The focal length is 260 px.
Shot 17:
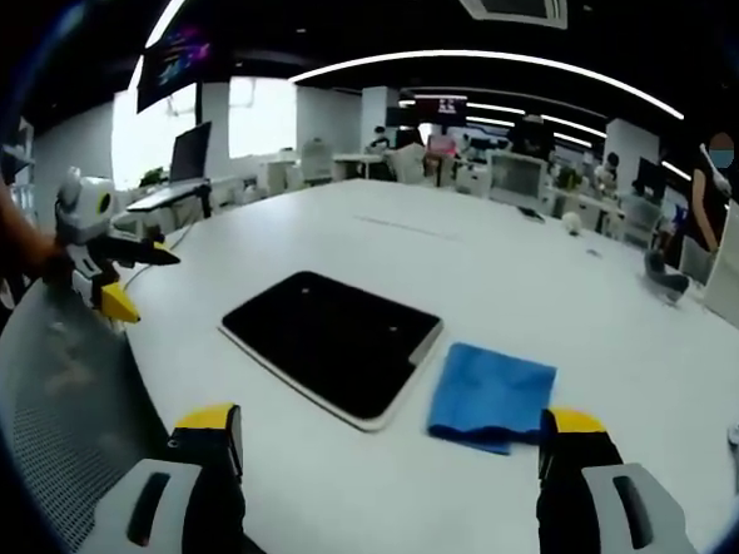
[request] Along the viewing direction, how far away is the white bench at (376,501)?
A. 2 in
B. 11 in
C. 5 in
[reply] C
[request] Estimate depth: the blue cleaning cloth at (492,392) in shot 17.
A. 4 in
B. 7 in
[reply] B
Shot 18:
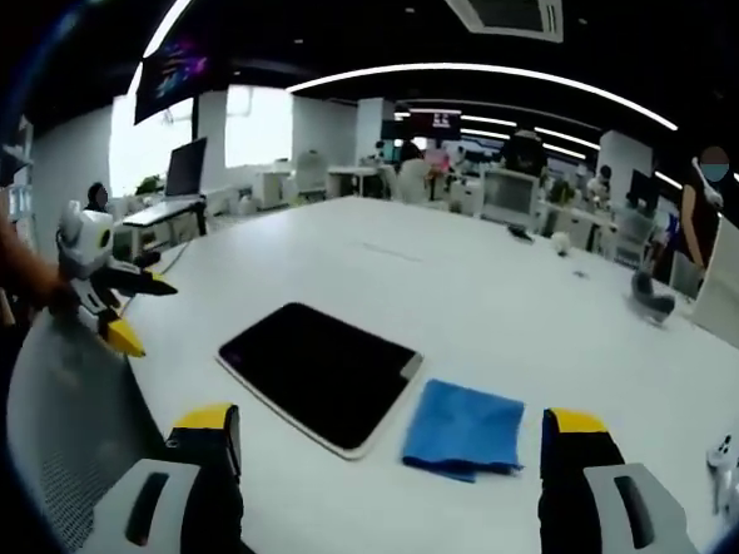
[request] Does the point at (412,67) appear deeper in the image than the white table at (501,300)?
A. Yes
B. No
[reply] A
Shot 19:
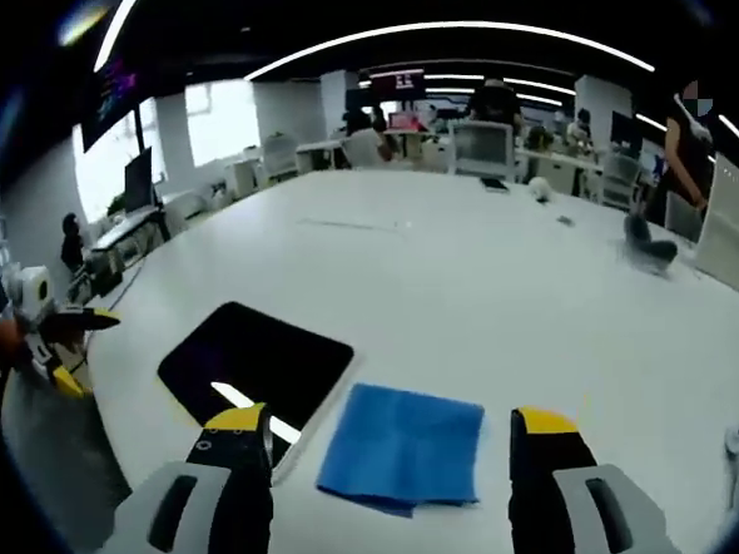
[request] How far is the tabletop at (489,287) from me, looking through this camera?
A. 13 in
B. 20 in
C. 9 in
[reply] A
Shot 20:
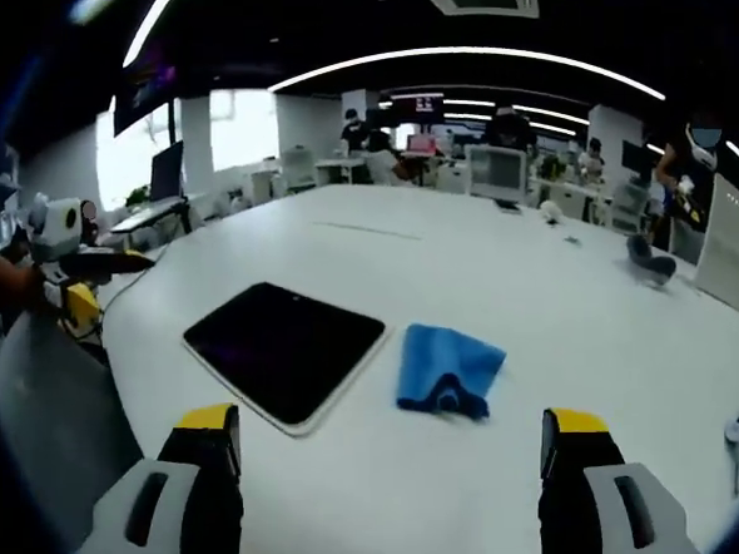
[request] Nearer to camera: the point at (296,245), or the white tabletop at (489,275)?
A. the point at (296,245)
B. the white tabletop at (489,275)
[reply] B
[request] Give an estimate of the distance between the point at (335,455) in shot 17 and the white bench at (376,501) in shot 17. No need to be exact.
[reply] 2 in.
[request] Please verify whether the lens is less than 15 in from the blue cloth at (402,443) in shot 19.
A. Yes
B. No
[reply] A
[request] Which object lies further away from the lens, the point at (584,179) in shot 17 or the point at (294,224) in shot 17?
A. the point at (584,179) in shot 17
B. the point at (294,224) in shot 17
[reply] A
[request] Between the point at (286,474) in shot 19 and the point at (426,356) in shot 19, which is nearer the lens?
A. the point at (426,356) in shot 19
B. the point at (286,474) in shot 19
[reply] B
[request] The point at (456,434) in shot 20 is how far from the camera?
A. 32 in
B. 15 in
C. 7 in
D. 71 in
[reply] C
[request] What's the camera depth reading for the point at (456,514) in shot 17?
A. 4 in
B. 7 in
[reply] A
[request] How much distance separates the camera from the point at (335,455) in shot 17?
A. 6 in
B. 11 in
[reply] A
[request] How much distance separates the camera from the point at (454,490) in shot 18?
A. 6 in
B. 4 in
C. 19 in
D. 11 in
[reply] A
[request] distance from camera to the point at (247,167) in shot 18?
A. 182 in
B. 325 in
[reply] A
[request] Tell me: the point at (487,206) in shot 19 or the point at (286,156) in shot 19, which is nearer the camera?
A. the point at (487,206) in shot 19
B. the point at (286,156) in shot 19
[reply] A
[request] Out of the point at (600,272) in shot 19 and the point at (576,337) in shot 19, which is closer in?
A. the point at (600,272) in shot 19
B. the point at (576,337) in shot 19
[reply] B
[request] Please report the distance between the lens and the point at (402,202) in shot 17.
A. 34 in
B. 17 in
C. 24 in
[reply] A
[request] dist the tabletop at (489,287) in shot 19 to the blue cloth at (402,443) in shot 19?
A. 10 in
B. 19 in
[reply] A
